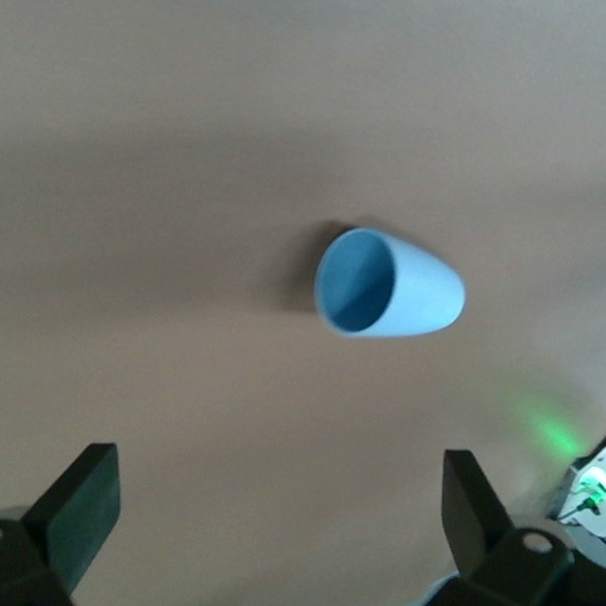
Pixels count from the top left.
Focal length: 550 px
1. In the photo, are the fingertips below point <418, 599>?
No.
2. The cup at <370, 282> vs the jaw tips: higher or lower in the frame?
Higher.
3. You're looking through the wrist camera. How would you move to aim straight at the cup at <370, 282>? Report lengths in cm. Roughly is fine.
Right 5 cm, up 3 cm.
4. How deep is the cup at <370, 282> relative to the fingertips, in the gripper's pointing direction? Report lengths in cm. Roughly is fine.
27 cm.
